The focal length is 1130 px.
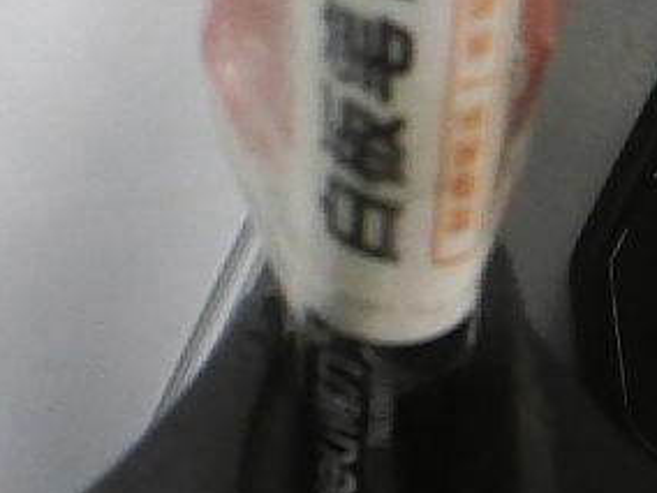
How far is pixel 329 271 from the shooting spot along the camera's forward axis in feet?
0.301

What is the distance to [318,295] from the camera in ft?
0.309

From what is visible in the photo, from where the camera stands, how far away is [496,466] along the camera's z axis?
0.096 meters

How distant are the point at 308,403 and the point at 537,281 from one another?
938 millimetres

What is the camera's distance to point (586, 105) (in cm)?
100.0

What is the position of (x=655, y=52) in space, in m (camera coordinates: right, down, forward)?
(0.291, -0.172, 0.986)

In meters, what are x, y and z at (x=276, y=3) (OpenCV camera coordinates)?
(-0.004, -0.018, 0.082)

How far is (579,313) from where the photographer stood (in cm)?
101.2

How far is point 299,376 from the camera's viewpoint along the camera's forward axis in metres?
0.106

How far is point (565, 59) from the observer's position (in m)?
0.996

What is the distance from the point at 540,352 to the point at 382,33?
3.8cm

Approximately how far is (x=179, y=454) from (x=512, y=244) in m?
0.949

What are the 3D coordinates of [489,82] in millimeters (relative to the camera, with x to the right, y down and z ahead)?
(11, -11, 78)

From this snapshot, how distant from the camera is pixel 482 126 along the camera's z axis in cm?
8.1

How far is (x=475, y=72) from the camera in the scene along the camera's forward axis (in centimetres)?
7.7

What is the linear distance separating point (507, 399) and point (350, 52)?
0.115 ft
